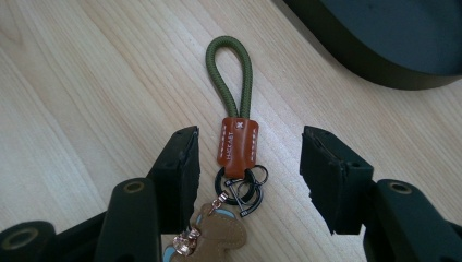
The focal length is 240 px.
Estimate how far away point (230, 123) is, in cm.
16.0
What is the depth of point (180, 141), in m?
0.088
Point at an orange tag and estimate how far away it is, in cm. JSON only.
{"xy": [236, 157], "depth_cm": 15.6}
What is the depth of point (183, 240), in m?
0.157
